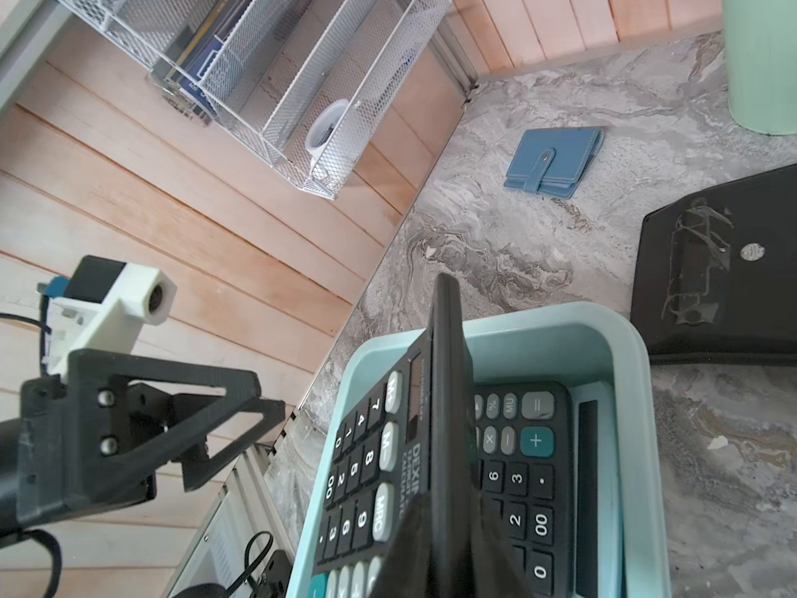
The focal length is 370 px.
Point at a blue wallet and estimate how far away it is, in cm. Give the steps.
Pixel: (556, 153)
Edges: (547, 194), (559, 128)
Span in the image = √((559 - 547)² + (194 - 128)²) = 67 px
Physical span ≈ 8.0 cm
Depth = focal length × physical span / span in the image = 370 × 8.0 / 67 = 44.2 cm
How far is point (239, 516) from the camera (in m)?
0.551
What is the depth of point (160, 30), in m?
0.373
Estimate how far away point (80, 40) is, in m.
0.390
